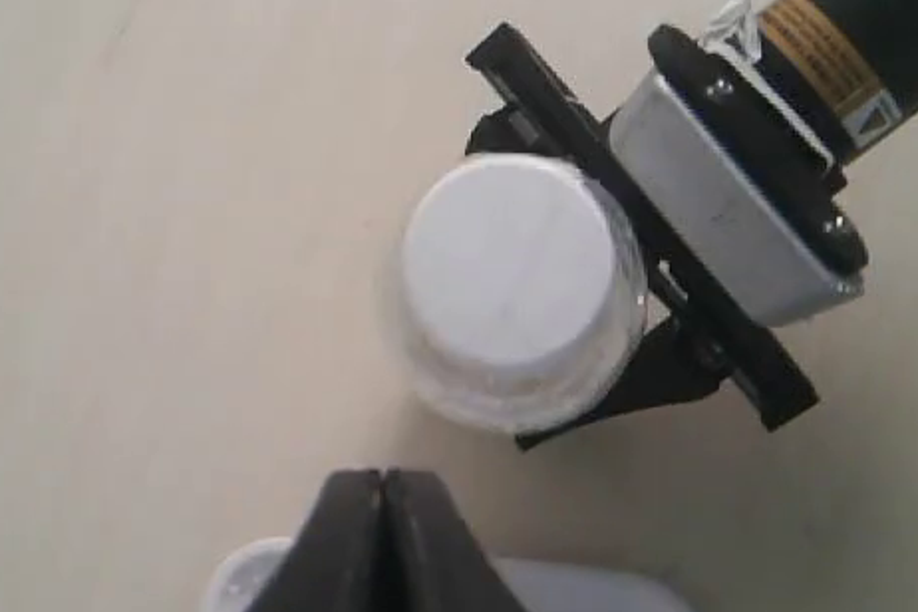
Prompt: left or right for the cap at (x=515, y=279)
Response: right

